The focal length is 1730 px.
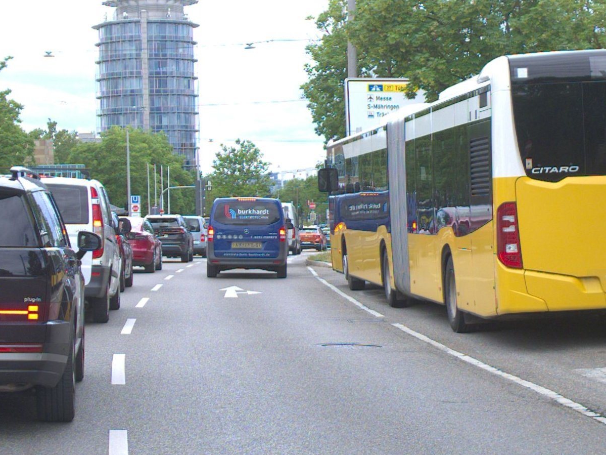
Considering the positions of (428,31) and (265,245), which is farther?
(265,245)

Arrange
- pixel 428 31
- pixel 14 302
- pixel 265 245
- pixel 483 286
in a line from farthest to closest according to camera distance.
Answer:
pixel 265 245 → pixel 428 31 → pixel 483 286 → pixel 14 302

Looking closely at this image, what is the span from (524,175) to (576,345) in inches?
81.9

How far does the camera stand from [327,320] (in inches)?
925

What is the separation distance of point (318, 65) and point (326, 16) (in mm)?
8480

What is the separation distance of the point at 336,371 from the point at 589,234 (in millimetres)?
3284

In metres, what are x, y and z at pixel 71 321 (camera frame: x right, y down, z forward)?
(-1.45, 0.58, 10.78)

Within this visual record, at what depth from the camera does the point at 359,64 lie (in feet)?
183

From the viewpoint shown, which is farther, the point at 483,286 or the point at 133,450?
the point at 483,286

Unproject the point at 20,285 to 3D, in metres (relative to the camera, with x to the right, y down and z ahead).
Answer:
(-1.72, 0.35, 10.47)

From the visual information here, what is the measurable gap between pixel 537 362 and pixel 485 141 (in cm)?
306

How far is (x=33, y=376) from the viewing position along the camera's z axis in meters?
10.6

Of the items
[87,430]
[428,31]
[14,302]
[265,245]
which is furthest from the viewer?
[265,245]

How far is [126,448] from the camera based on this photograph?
10917mm

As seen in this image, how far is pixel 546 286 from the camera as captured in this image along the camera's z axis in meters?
17.8

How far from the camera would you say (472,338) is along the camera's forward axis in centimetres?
1994

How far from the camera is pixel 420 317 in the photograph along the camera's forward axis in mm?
23917

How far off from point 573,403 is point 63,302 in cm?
465

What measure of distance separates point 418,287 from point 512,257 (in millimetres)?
7998

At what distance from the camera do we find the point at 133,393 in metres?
14.0

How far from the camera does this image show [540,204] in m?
17.7

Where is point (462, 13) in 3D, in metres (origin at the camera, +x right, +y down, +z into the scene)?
(3.19, -4.24, 34.75)
